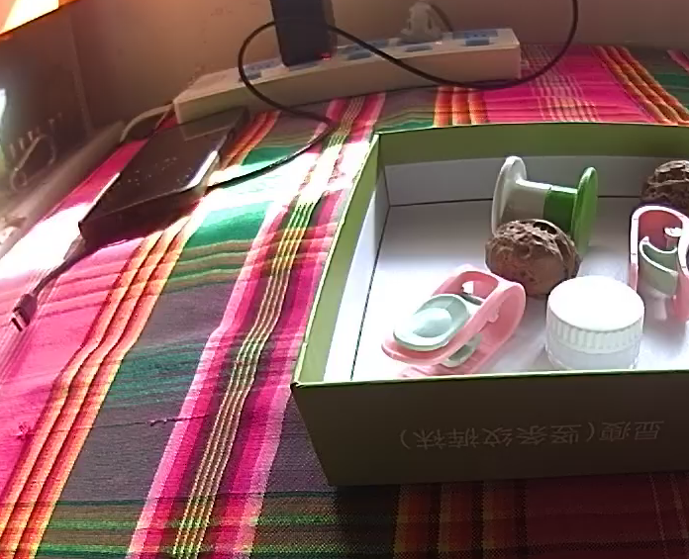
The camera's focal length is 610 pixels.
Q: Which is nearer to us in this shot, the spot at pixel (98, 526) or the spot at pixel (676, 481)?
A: spot at pixel (676, 481)
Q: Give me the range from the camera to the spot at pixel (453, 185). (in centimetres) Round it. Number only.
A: 25
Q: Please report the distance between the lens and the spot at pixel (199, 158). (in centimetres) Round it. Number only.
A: 34
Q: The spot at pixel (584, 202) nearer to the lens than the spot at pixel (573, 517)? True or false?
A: false
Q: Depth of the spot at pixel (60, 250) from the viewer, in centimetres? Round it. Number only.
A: 32
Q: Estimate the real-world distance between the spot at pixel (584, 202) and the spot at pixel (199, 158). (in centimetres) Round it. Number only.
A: 23
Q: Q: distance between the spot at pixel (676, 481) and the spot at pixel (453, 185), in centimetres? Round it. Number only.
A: 16
